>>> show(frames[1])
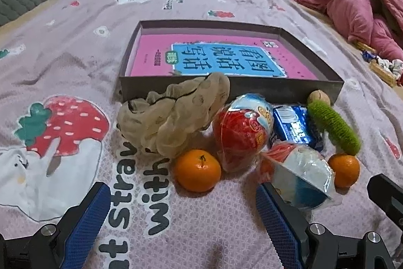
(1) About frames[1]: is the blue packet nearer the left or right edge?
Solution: right
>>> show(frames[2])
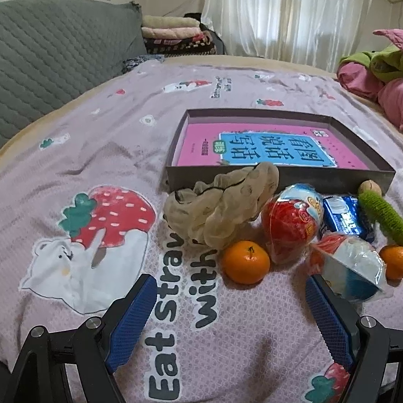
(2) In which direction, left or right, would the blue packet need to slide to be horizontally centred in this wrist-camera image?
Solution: left
